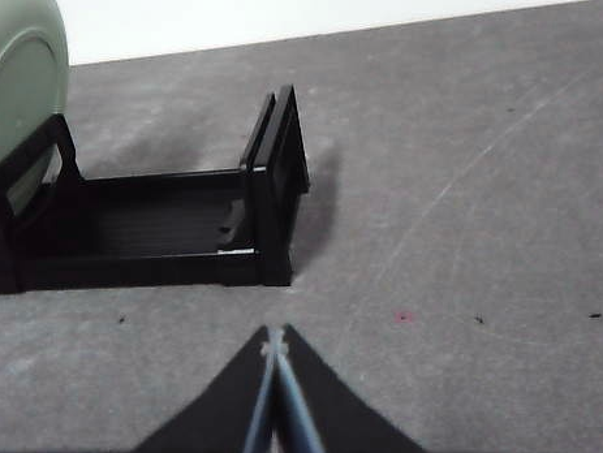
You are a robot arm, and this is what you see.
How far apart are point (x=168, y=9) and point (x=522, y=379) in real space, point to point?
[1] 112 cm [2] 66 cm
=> [2]
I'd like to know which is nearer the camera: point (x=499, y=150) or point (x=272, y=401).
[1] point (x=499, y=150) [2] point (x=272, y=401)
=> [2]
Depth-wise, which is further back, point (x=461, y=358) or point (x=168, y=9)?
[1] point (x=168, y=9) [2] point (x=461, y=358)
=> [1]
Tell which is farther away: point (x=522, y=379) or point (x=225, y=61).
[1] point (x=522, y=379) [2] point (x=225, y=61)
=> [2]
